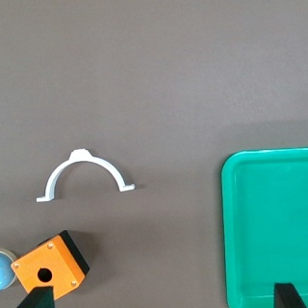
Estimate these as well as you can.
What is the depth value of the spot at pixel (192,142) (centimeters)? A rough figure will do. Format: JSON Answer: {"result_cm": 58}
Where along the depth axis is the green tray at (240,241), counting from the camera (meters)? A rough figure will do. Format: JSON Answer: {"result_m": 0.58}
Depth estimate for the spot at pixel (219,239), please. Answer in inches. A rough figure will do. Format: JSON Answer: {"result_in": 23}
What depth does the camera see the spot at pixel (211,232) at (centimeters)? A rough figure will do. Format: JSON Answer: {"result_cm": 58}
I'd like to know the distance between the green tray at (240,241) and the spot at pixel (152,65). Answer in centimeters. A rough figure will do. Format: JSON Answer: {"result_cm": 31}
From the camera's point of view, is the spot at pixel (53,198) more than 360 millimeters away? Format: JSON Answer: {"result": true}
